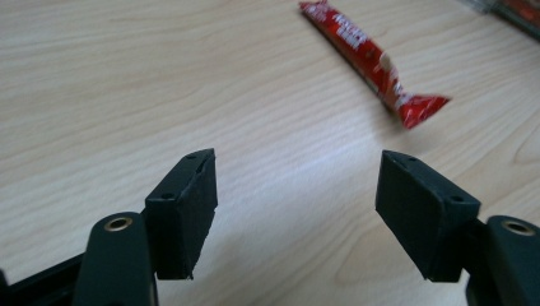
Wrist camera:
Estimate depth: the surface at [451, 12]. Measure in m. Looks like 0.245 meters.
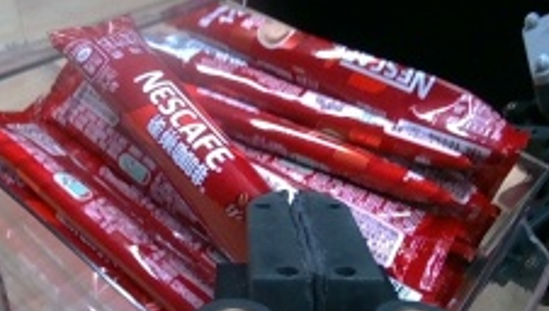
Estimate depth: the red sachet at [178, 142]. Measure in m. Looks like 0.132 meters.
